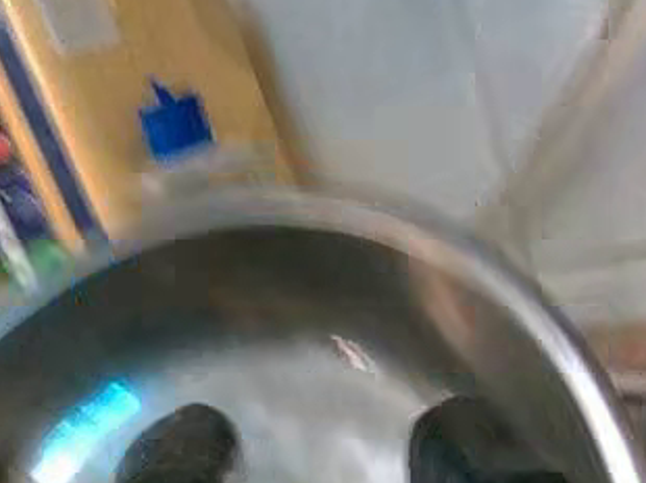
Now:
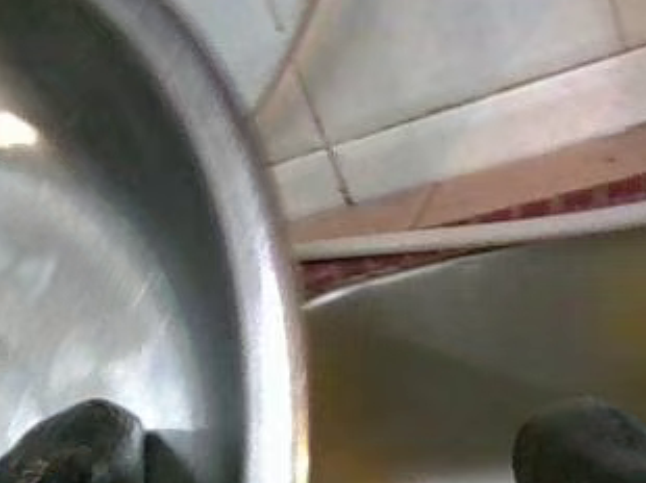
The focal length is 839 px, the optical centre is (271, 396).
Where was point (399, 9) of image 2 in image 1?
[626, 160]
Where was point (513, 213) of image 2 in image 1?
out of view
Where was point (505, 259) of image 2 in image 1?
out of view
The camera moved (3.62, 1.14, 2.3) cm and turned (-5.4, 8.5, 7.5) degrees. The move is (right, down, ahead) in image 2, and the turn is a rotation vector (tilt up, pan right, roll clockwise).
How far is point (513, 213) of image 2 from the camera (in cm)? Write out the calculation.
Same point in image 1: out of view, so can't triangulate
Estimated depth: about 38.9 cm
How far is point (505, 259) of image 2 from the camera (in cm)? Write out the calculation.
Same point in image 1: out of view, so can't triangulate
Estimated depth: about 37.8 cm
